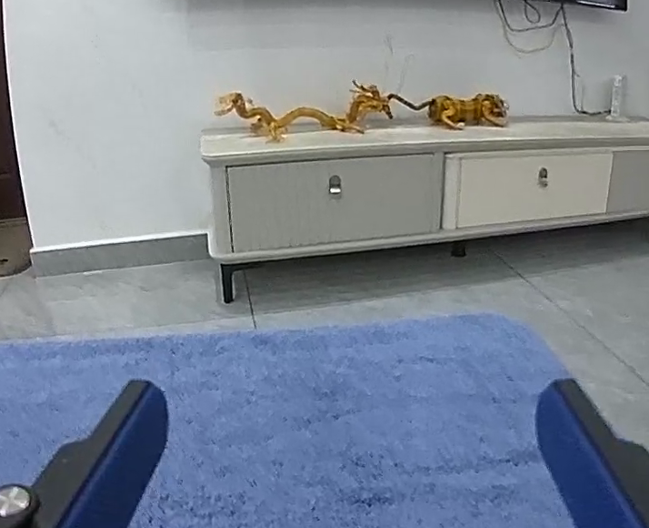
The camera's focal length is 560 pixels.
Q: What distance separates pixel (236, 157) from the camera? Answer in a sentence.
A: The distance from the camera to pixel (236, 157) is 1.36 m.
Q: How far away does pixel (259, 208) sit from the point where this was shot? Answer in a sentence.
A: Pixel (259, 208) appears at a camera distance of 1.43 m.
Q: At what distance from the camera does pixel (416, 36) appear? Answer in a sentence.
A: The depth of pixel (416, 36) is 1.62 m.
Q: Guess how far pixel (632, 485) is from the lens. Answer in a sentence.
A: Measured from the camera, pixel (632, 485) is 0.07 m away.
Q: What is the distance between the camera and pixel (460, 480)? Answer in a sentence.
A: Measured from the camera, pixel (460, 480) is 0.31 m away.
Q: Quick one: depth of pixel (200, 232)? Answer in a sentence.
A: The z-distance from the camera to pixel (200, 232) is 1.73 m.
